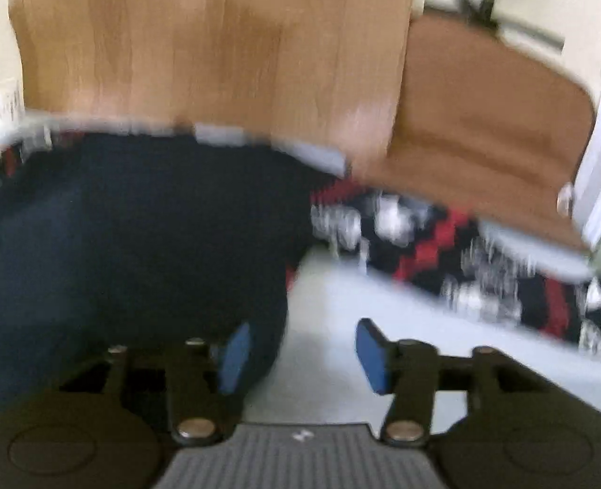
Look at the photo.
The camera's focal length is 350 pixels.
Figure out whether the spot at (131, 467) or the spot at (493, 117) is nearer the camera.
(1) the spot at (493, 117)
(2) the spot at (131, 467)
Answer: 2
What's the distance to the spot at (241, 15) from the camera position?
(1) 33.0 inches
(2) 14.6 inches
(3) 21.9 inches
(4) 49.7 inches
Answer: 2
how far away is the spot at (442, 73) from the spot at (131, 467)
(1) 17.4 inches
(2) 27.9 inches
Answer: 1
